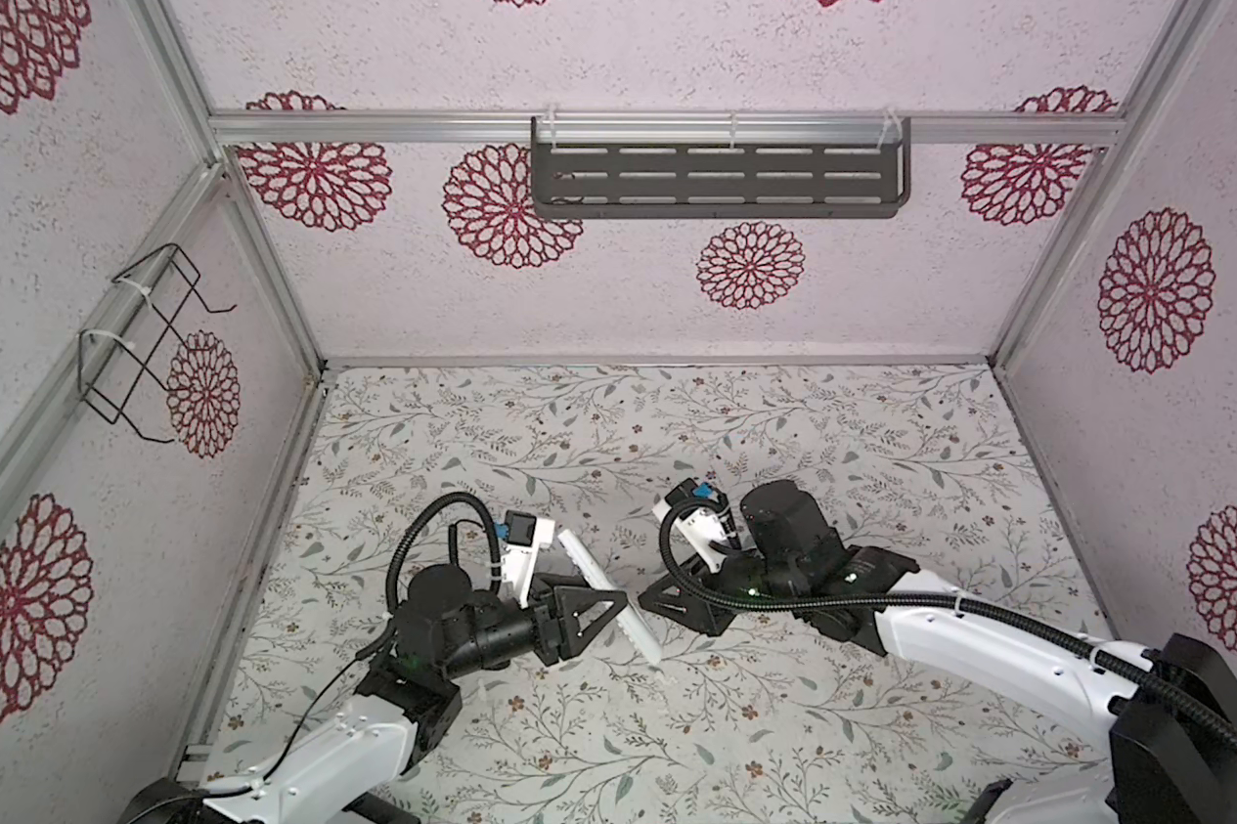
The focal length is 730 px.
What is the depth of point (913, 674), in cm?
89.7
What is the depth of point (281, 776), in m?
0.497
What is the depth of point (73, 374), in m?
0.704
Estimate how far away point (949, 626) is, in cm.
54.2
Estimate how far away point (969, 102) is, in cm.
94.5
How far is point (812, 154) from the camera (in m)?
0.959
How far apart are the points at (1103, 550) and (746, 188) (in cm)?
71.9
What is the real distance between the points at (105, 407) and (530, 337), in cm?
64.6
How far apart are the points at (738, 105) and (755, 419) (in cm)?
46.4
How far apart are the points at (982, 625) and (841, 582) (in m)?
0.119
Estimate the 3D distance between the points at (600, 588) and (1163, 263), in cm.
81.7
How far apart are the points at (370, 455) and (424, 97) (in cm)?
51.7
